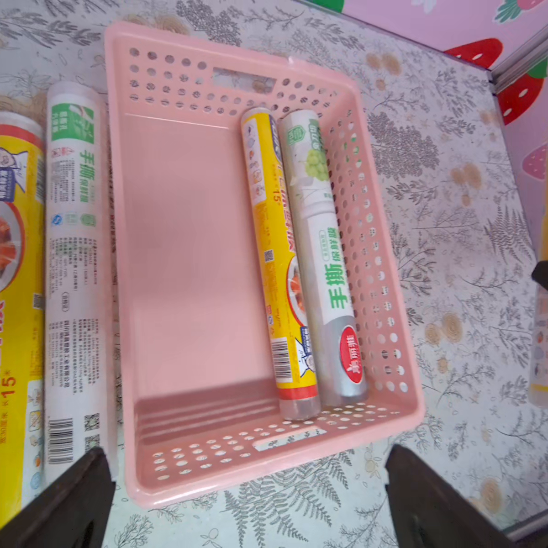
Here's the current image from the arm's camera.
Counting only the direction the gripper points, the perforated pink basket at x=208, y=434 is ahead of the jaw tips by 0.129 m.
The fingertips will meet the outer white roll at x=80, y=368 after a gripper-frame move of 0.126 m left, 0.064 m down and 0.110 m forward.
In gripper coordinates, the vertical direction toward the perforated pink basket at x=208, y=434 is down.
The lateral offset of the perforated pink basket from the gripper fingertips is 0.043 m left.
